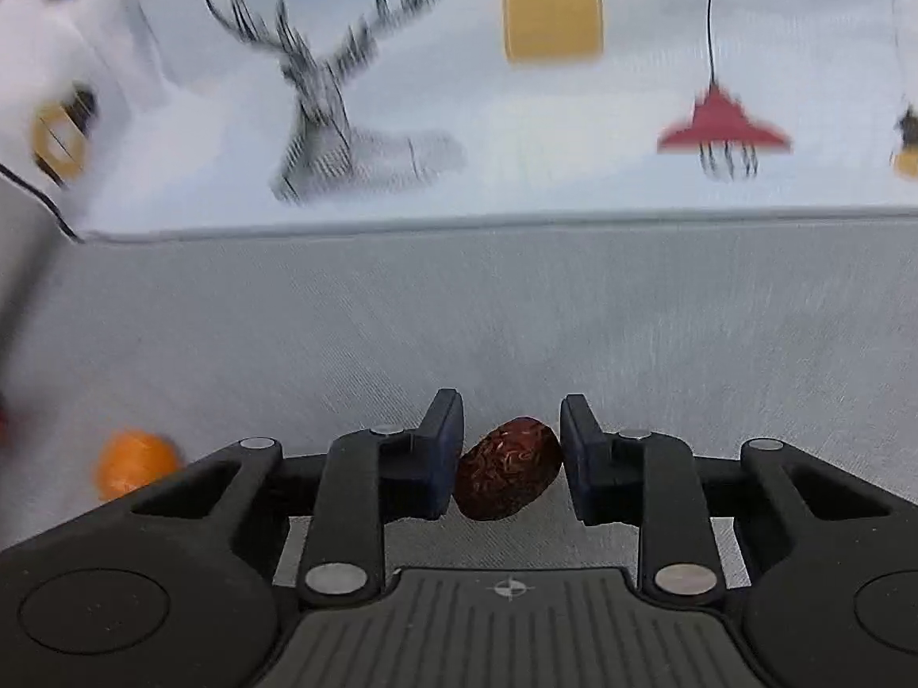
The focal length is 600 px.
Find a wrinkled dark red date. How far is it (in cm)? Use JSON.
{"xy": [510, 470], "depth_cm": 12.9}
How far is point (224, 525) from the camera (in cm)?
6.4
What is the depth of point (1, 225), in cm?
27.0
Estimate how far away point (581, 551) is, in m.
0.189
